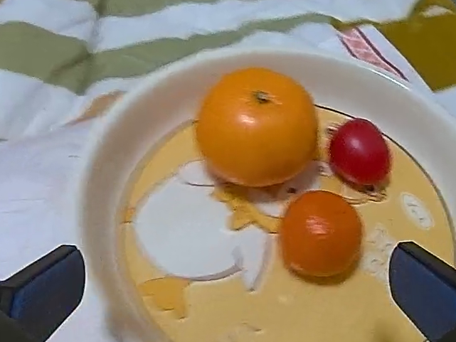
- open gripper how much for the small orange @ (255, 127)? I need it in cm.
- Close to 5.7 cm.
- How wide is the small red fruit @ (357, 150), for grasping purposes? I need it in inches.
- I'd estimate 1.2 in.
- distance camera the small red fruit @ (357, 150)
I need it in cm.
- 25.8 cm or so.
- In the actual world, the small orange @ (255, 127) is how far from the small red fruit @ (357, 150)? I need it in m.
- Just about 0.057 m.
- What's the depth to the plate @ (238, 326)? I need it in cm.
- The depth is 21.5 cm.
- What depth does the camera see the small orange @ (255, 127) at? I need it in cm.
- Maybe 23.6 cm.
